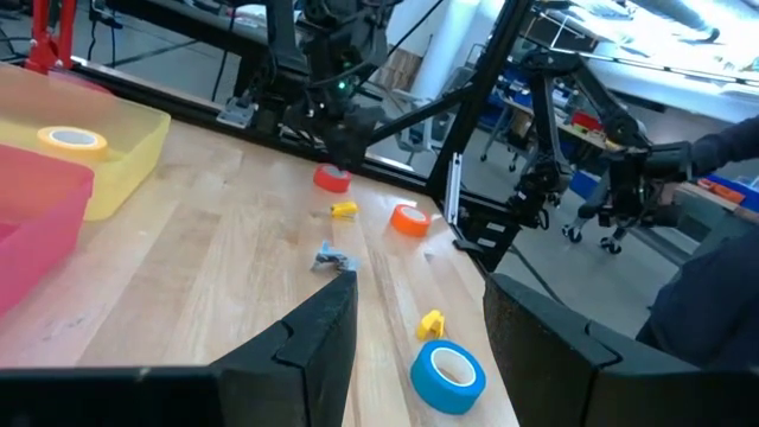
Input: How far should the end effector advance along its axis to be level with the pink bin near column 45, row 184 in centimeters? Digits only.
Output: 20.5
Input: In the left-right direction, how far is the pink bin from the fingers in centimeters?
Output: left by 28.8
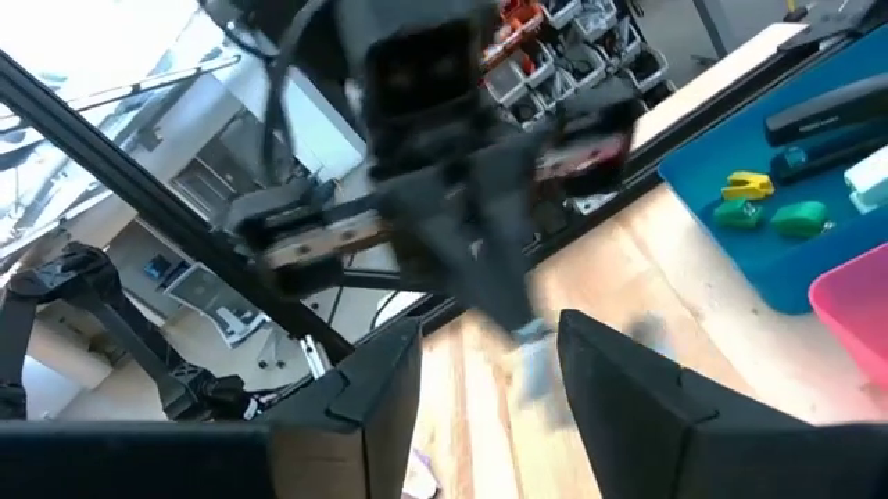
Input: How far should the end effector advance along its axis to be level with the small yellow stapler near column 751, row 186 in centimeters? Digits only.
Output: 30.4
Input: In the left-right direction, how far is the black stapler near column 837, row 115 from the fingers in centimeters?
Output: right by 30.1
